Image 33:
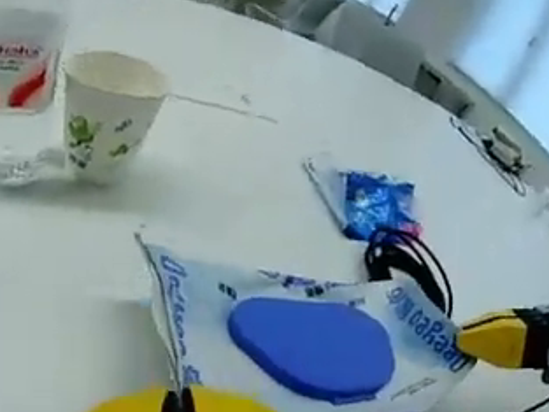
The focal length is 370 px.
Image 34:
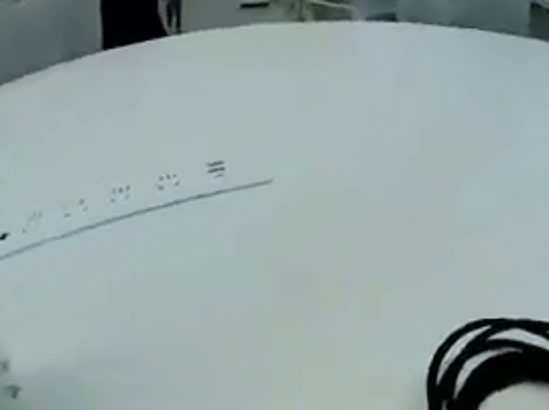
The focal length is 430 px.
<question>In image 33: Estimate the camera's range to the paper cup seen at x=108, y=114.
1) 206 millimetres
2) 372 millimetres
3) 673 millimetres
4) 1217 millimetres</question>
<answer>1) 206 millimetres</answer>
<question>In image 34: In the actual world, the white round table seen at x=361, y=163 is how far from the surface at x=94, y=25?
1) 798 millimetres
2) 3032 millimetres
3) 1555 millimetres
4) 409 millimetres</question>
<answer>1) 798 millimetres</answer>
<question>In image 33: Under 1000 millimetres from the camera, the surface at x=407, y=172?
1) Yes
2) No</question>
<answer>1) Yes</answer>
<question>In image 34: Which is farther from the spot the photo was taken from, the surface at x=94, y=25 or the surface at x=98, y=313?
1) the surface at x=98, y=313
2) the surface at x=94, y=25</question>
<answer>2) the surface at x=94, y=25</answer>
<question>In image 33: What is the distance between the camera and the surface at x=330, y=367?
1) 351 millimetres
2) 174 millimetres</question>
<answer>2) 174 millimetres</answer>
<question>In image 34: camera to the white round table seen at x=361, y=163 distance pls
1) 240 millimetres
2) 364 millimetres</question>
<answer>2) 364 millimetres</answer>
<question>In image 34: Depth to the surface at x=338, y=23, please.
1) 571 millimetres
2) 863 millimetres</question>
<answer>2) 863 millimetres</answer>
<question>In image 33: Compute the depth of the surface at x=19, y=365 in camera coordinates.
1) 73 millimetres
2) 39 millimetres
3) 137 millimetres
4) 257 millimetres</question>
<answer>3) 137 millimetres</answer>
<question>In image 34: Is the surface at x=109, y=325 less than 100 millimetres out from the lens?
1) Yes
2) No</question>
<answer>2) No</answer>
